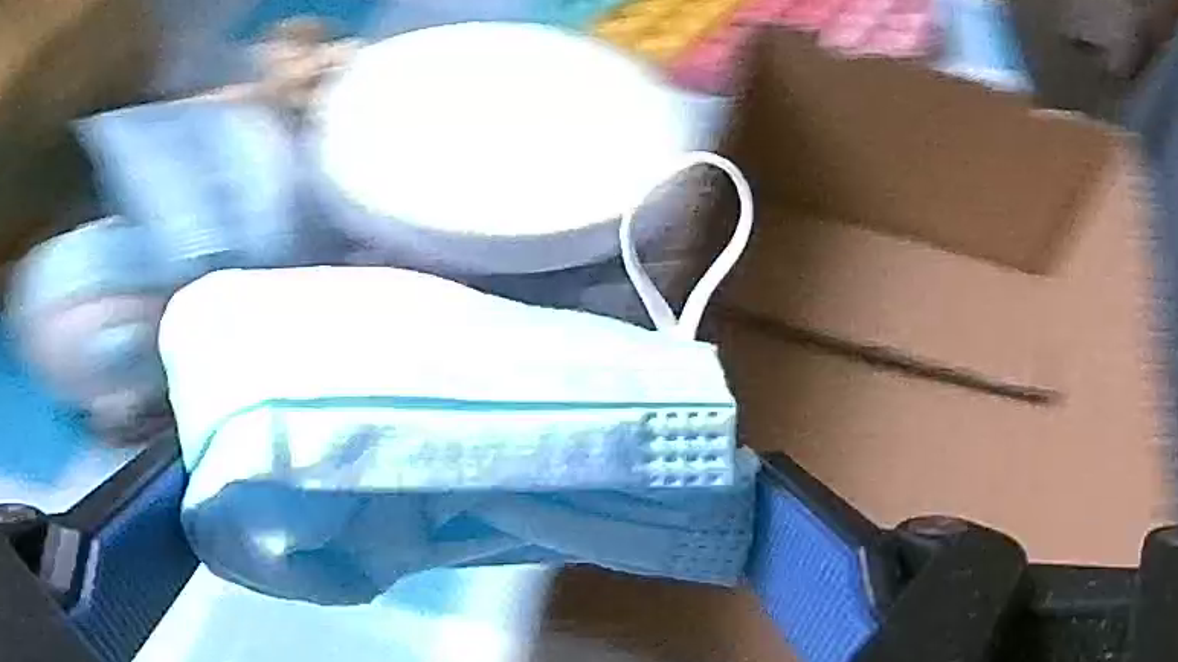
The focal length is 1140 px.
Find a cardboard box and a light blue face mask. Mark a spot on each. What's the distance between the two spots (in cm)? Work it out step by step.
Cardboard box: pixel (943, 328), depth: about 33.5 cm
Light blue face mask: pixel (376, 424), depth: about 12.5 cm
Difference across the image: about 15.7 cm
Depth difference = 33.5 - 12.5 = 21.0 cm
Total distance = sqrt(difference across the image^2 + depth difference^2) = sqrt(15.7^2 + 21.0^2) = 26.2 cm
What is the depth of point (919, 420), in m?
0.31
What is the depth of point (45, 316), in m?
0.28
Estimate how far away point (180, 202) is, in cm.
30.8
